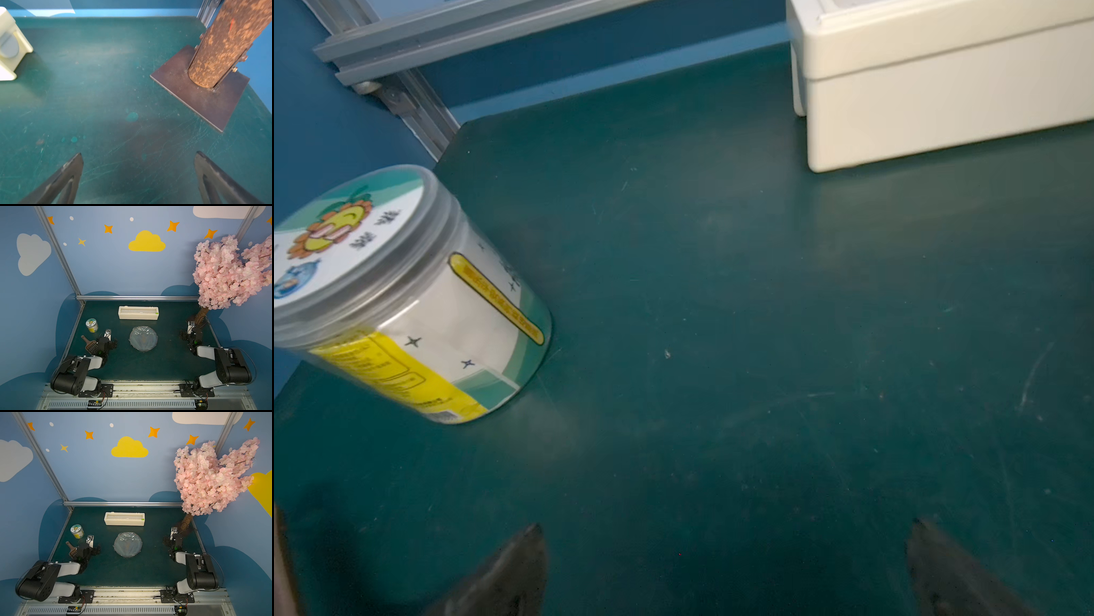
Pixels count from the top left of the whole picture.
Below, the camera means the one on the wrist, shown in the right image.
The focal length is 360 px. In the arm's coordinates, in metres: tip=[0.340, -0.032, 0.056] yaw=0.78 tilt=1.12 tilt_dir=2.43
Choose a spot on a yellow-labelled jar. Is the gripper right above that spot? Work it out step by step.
Yellow-labelled jar: at (380, 290)
Going straight down, the gripper lands at: (749, 535)
Gap right in the picture ≈ -0.122 m
Gap up in the picture ≈ 0.066 m
Picture right, in the arm's axes = (cos(yaw), sin(yaw)) = (cos(0.78), sin(0.78)) = (0.711, 0.703)
Picture up, in the arm's axes = (-sin(yaw), cos(yaw)) = (-0.703, 0.711)
Move = gap right × picture right + gap up × picture up = -0.122 × (0.711, 0.703) + 0.066 × (-0.703, 0.711) = (-0.133, -0.039) m
New position = tip + move = (0.340, -0.032) + (-0.133, -0.039) = (0.207, -0.071) m
Length of the move = √((-0.133)² + (-0.039)²) = 0.139 m
Lined up (within 0.02 m)? 0.139 ≥ 0.02, so no
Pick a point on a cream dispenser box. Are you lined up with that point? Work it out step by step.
Cream dispenser box: at (995, 69)
Going straight down, the gripper lands at: (749, 535)
Gap right in the picture ≈ 0.142 m
Gap up in the picture ≈ 0.183 m
Picture right, in the arm's axes = (cos(yaw), sin(yaw)) = (cos(0.78), sin(0.78)) = (0.711, 0.703)
Picture up, in the arm's axes = (-sin(yaw), cos(yaw)) = (-0.703, 0.711)
Move = gap right × picture right + gap up × picture up = 0.142 × (0.711, 0.703) + 0.183 × (-0.703, 0.711) = (-0.028, 0.230) m
New position = tip + move = (0.340, -0.032) + (-0.028, 0.230) = (0.312, 0.198) m
Length of the move = √((-0.028)² + 0.230²) = 0.232 m
Lined up (within 0.02 m)? 0.232 ≥ 0.02, so no
